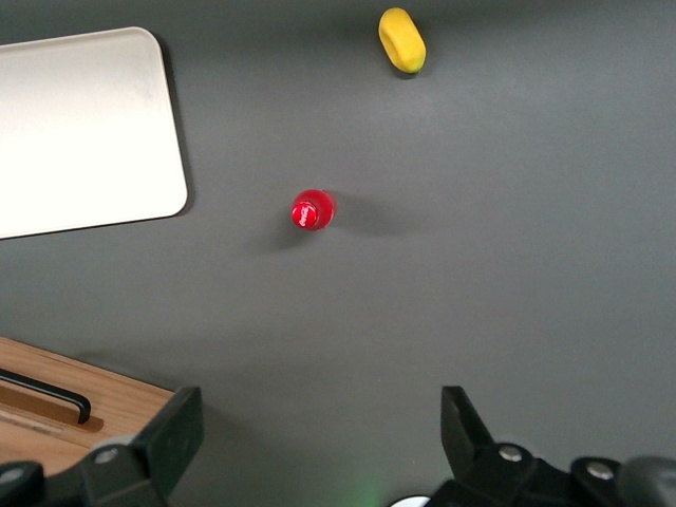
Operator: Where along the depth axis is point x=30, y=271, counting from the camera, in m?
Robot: 0.635 m.
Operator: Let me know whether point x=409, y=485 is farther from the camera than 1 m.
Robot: No.
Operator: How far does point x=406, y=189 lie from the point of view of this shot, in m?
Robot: 0.608 m.
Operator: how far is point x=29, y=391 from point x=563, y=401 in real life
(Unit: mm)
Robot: 803 mm.
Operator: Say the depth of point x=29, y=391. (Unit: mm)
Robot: 558 mm.
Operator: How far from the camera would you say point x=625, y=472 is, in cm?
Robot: 9.1 cm.
